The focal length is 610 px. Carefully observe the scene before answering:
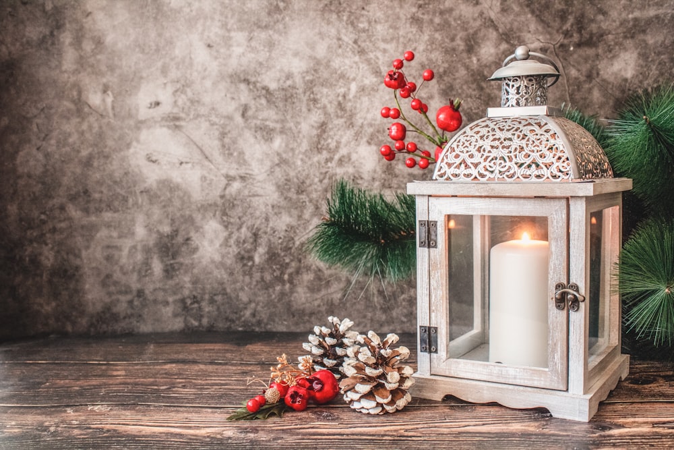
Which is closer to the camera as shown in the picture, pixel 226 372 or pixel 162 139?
pixel 226 372

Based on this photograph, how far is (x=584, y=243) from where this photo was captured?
938mm

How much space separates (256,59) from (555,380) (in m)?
1.11

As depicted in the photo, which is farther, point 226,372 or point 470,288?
point 226,372

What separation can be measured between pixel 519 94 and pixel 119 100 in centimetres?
111

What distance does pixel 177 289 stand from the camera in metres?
1.71

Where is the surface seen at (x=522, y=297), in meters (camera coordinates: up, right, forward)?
(-0.12, 0.31, 1.00)

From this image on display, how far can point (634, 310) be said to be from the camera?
110cm

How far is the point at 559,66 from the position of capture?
1487 mm

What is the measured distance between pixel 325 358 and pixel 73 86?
3.54ft

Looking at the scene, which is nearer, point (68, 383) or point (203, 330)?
point (68, 383)

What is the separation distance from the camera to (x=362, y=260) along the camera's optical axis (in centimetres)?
137

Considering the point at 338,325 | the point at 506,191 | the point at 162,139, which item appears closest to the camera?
the point at 506,191

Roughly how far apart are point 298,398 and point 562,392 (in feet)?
1.45

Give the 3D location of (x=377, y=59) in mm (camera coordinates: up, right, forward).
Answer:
(431, 106, 1580)

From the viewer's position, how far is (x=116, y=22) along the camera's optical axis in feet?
5.41

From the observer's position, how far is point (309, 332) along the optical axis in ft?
5.49

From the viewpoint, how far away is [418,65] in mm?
1562

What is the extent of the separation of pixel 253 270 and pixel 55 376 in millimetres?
562

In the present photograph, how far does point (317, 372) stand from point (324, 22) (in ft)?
3.06

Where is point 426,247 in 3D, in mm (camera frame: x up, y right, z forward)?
(-38, 154, 1038)

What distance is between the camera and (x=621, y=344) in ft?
4.04

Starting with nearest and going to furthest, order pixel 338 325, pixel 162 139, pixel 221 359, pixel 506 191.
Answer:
1. pixel 506 191
2. pixel 338 325
3. pixel 221 359
4. pixel 162 139
